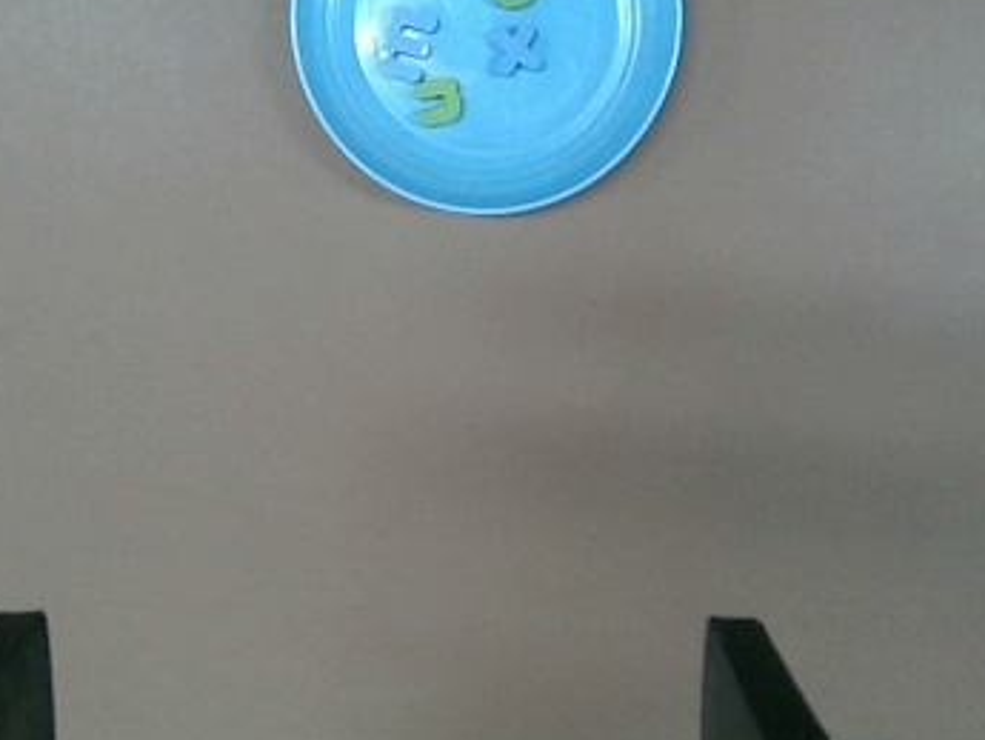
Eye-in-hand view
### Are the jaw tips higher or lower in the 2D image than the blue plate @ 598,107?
lower

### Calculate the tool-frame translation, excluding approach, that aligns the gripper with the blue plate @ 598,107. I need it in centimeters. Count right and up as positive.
(8.9, 10.6)

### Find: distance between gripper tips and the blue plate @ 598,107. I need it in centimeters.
45.0

